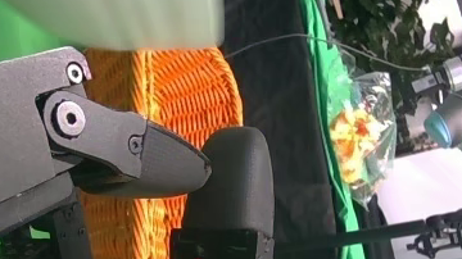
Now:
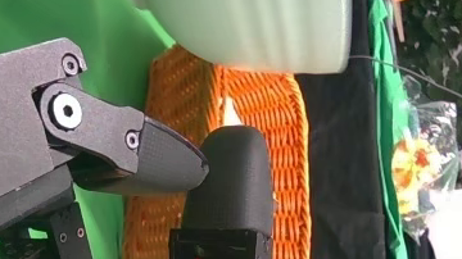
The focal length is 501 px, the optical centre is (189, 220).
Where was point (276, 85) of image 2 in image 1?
[207, 66]
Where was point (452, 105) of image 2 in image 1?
[385, 75]
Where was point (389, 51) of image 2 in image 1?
[322, 28]
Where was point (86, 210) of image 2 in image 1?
hidden
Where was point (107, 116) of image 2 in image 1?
moved
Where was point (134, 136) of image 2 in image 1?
moved
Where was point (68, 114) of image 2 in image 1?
moved
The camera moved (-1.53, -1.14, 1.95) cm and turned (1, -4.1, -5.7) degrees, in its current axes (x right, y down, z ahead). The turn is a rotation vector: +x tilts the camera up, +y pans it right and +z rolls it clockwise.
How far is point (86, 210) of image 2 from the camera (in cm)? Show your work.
Match in image 1: hidden, so can't triangulate
Depth ≈ 31.8 cm
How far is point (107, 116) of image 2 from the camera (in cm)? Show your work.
Match in image 1: it moved, so can't triangulate
Depth ≈ 12.0 cm
